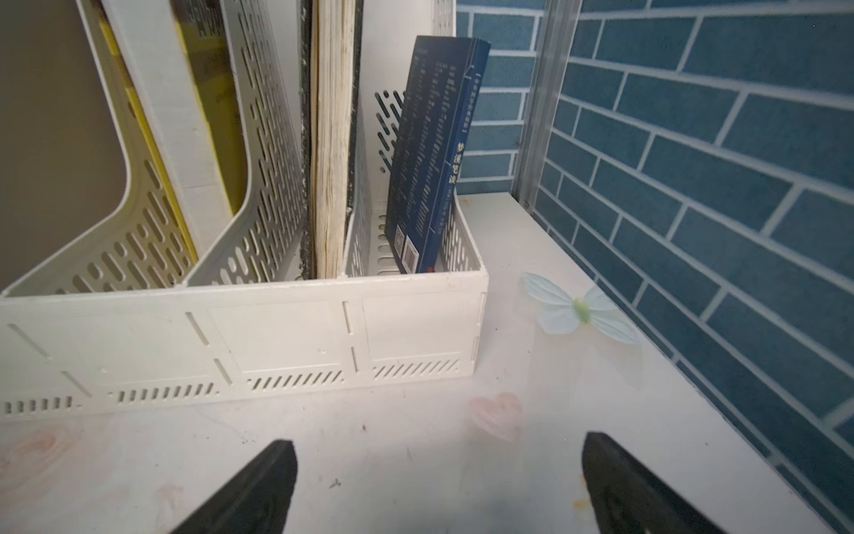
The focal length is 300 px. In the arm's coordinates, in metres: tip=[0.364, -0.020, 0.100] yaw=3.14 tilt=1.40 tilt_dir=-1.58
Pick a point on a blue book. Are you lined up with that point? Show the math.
Blue book: at (430, 152)
Going straight down, the gripper lands: below the picture
Gap right in the picture ≈ -0.001 m
Gap up in the picture ≈ 0.199 m
Picture right, in the arm's axes = (cos(yaw), sin(yaw)) = (cos(3.14), sin(3.14)) = (-1.000, 0.002)
Picture up, in the arm's axes = (-sin(yaw), cos(yaw)) = (-0.002, -1.000)
Move = gap right × picture right + gap up × picture up = -0.001 × (-1.000, 0.002) + 0.199 × (-0.002, -1.000) = (0.001, -0.199) m
Target = tip + move = (0.364, -0.020) + (0.001, -0.199) = (0.365, -0.219) m
Distance to move = √(0.001² + (-0.199)²) = 0.199 m
Lined up (within 0.02 m)? 0.199 ≥ 0.02, so no
